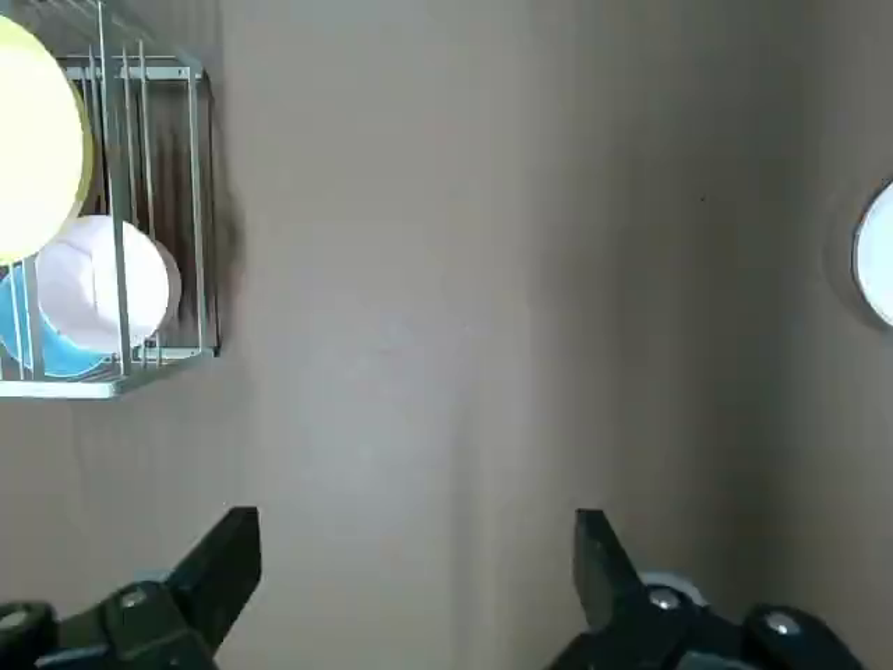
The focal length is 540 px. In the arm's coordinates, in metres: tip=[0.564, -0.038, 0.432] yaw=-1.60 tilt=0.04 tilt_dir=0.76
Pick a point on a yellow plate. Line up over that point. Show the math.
Yellow plate: pixel (45, 126)
Spot straight below the gripper: (459, 349)
Offset right in the picture ≈ -0.302 m
Offset up in the picture ≈ 0.188 m
Picture right, in the arm's axes = (cos(yaw), sin(yaw)) = (cos(-1.60), sin(-1.60)) = (-0.029, -1.000)
Picture up, in the arm's axes = (-sin(yaw), cos(yaw)) = (1.000, -0.029)
Move = offset right × picture right + offset up × picture up = -0.302 × (-0.029, -1.000) + 0.188 × (1.000, -0.029) = (0.197, 0.297) m
Goal = tip + move = (0.564, -0.038) + (0.197, 0.297) = (0.761, 0.259) m
Length of the move = √(0.197² + 0.297²) = 0.356 m
Lined up already (within 0.02 m)? 0.356 ≥ 0.02, so no
